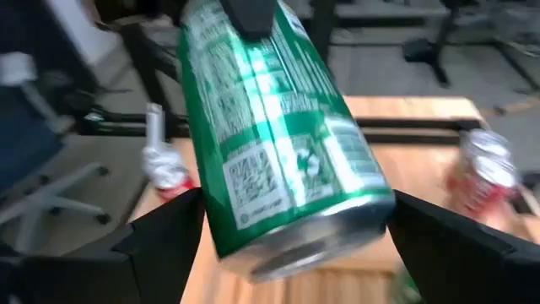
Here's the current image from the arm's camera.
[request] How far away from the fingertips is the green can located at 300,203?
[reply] 32 mm
